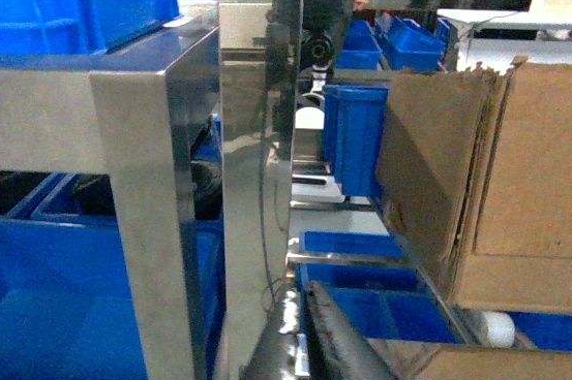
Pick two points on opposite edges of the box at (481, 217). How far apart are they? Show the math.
Physical span: about 18.7 cm
Edge pixels: (481, 71), (481, 308)
Apparent span = 308 - 71 = 237 px
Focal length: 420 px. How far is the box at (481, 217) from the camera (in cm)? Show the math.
Distance = focal length * physical span / apparent span = 420 * 18.7 / 237 = 33.1 cm
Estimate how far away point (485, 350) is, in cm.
32.5
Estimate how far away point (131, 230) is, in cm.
25.2
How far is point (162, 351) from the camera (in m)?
0.307
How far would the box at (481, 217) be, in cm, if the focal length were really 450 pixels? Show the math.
Distance = focal length * physical span / apparent span = 450 * 18.7 / 237 = 35.5 cm
